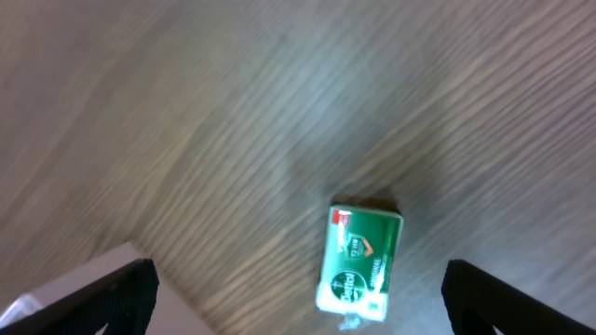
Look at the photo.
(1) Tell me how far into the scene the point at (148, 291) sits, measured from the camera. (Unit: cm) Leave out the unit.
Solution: 9.2
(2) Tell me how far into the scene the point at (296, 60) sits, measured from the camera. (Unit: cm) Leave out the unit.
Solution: 25.2
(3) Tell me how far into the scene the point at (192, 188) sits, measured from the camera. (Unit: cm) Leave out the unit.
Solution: 28.3
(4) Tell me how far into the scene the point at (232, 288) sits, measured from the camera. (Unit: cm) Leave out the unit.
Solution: 28.8
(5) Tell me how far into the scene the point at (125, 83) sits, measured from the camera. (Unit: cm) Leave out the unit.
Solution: 28.2
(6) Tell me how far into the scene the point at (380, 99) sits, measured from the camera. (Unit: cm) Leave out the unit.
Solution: 24.4
